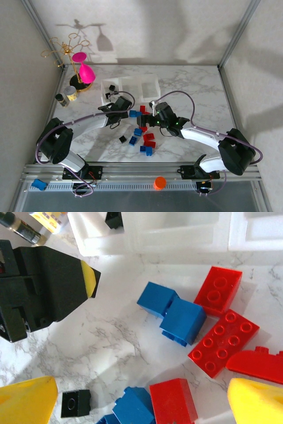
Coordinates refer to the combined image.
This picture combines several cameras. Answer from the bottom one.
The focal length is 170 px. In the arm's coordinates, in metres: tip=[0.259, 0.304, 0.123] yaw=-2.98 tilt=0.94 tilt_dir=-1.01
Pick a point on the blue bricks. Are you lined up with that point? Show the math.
Blue bricks: at (182, 319)
Going straight down, the gripper lands at: (184, 390)
Error right in the picture ≈ 0.006 m
Error up in the picture ≈ 0.066 m
Picture right, in the arm's axes = (cos(yaw), sin(yaw)) = (cos(-2.98), sin(-2.98)) = (-0.987, -0.161)
Picture up, in the arm's axes = (-sin(yaw), cos(yaw)) = (0.161, -0.987)
Move = error right × picture right + error up × picture up = 0.006 × (-0.987, -0.161) + 0.066 × (0.161, -0.987) = (0.005, -0.066) m
Goal = tip + move = (0.259, 0.304) + (0.005, -0.066) = (0.264, 0.238) m
Length of the move = √(0.005² + (-0.066)²) = 0.066 m
Lined up (within 0.02 m)? 0.066 ≥ 0.02, so no
